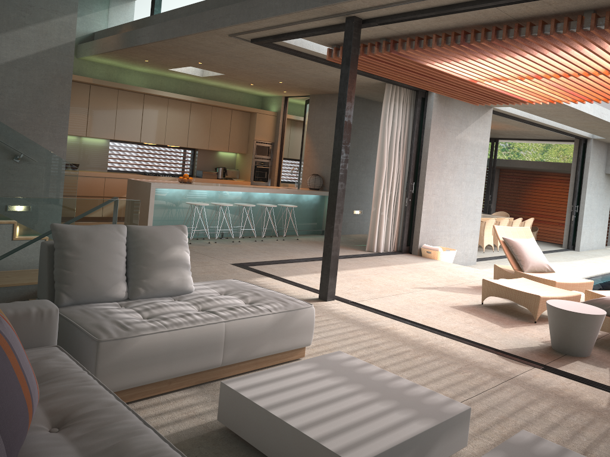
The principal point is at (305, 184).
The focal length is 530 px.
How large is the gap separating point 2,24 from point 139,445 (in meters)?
6.37

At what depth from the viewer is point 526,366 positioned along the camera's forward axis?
407cm

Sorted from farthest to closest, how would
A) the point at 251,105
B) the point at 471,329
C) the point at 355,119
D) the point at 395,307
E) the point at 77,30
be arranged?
the point at 251,105 → the point at 355,119 → the point at 77,30 → the point at 395,307 → the point at 471,329

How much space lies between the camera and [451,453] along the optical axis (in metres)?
2.55

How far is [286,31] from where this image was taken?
624 centimetres

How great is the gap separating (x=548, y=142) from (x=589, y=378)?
1524cm

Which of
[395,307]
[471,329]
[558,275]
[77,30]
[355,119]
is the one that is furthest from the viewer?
[355,119]

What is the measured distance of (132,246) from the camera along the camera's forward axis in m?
3.54

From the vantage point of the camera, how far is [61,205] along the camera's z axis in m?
3.82

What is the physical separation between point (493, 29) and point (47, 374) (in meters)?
4.72

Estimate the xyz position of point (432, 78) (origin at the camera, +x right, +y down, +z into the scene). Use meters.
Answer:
(1.78, -1.49, 7.38)

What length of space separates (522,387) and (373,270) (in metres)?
3.97

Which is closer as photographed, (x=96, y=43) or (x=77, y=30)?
(x=96, y=43)

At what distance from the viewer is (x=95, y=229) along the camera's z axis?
11.0 feet

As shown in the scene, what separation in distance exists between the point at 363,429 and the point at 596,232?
16.1m

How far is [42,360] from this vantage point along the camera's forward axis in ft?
7.60

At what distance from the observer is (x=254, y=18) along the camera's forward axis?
232 inches

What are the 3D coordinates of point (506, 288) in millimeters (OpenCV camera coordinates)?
(2220, 1146, 5796)

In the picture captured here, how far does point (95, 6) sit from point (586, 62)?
8346 mm

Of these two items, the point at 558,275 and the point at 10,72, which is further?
the point at 558,275

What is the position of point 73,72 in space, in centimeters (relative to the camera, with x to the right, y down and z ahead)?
(-425, -206, 967)

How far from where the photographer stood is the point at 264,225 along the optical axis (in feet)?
32.5

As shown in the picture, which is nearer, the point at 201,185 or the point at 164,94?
the point at 201,185
